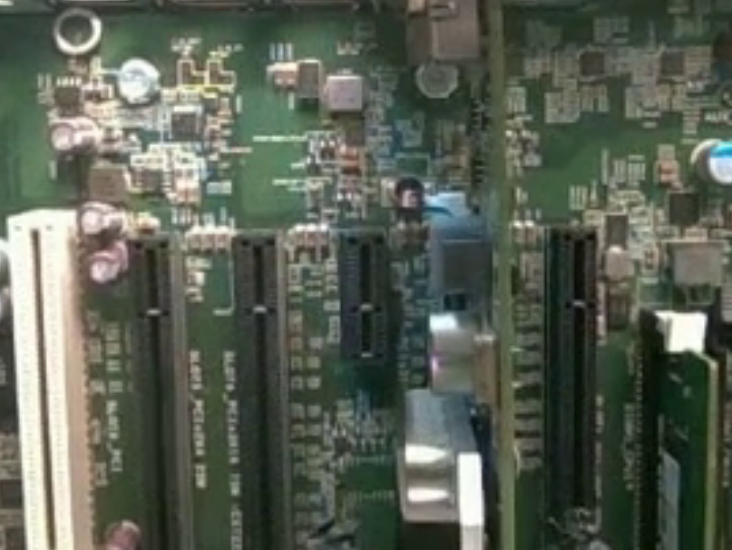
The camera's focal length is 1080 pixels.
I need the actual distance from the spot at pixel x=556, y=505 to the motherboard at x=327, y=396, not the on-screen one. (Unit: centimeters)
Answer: 5.1 cm
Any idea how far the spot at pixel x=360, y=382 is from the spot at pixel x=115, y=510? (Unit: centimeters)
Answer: 5.6 cm
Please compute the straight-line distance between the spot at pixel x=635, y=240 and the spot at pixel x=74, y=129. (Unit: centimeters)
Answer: 11.3 cm
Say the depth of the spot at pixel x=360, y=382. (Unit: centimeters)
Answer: 21.9 cm
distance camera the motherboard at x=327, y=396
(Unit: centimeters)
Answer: 21.9 cm
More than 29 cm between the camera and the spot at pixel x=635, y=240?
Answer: No
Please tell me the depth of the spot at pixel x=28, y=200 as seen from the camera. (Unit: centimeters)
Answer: 21.3 cm
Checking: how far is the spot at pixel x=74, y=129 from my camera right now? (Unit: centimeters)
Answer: 20.8 cm
